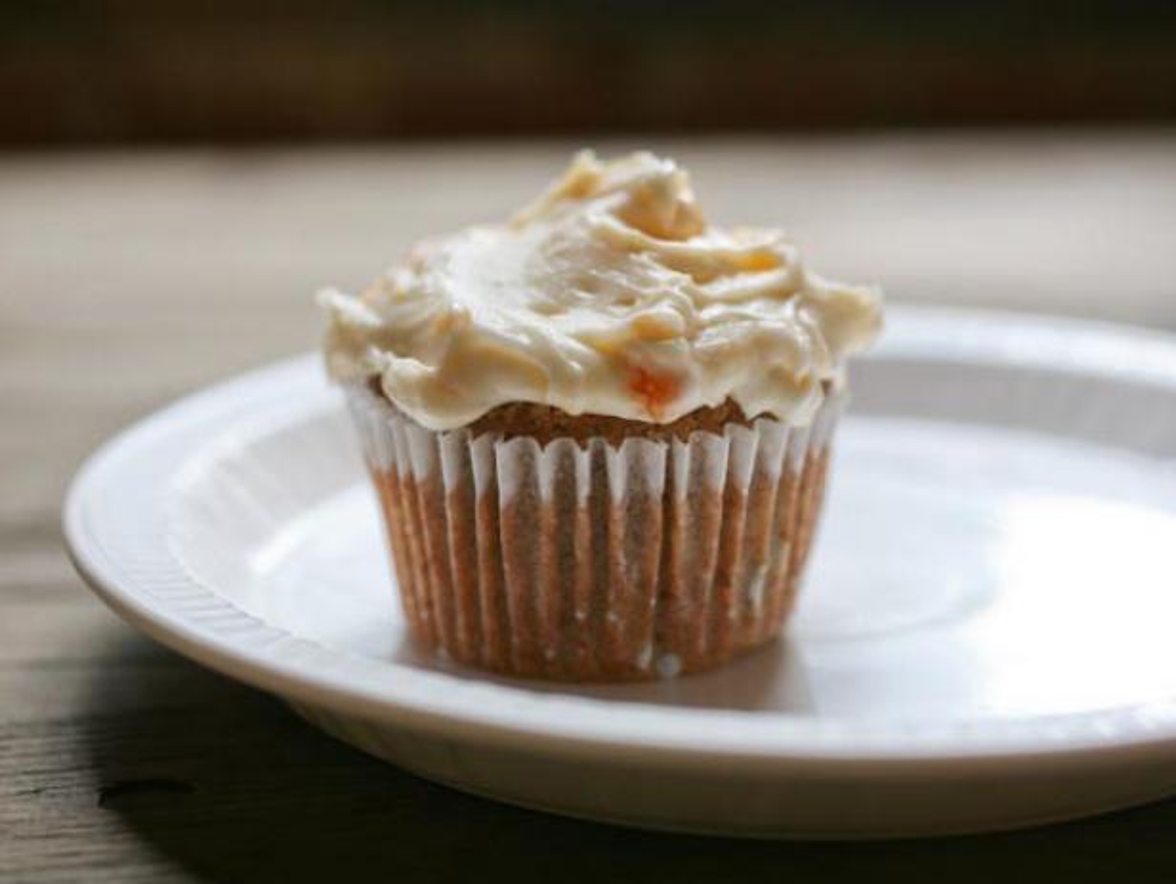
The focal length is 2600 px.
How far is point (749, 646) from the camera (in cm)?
36.1
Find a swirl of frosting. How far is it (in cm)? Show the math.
Pixel: (602, 310)
Edges: (331, 317), (877, 302)
Span in pixels = √((877 − 331)² + (317 − 302)²) = 546 px
Physical span ≈ 7.2 cm
Distance from the camera = focal length × physical span ÷ span in pixels = 2600 × 7.2 ÷ 546 = 34.3 cm
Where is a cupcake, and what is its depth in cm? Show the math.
Pixel: (600, 428)
Edges: (440, 650), (741, 230)
Span in pixels = √((741 − 440)² + (650 − 230)²) = 517 px
Physical span ≈ 7.0 cm
Distance from the camera = focal length × physical span ÷ span in pixels = 2600 × 7.0 ÷ 517 = 35.2 cm
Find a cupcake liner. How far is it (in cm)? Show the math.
Pixel: (596, 543)
Edges: (390, 539), (810, 543)
Span in pixels = √((810 − 390)² + (543 − 539)²) = 420 px
Physical span ≈ 5.7 cm
Distance from the camera = focal length × physical span ÷ span in pixels = 2600 × 5.7 ÷ 420 = 35.3 cm
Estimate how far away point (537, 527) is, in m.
0.35
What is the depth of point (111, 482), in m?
0.37
